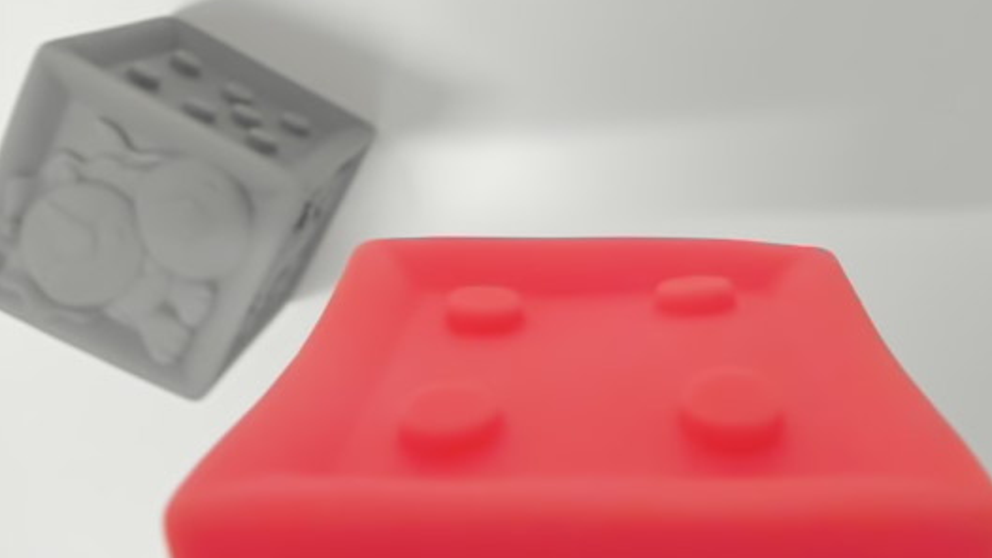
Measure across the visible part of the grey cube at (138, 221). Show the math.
Actual size ≈ 7.4 cm
Endpoints: (74, 344), (230, 47)
Size in the image = √((230 - 74)² + (344 - 47)²) = 335 px
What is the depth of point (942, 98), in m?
0.227
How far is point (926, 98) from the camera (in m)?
0.227
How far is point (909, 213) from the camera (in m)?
0.235
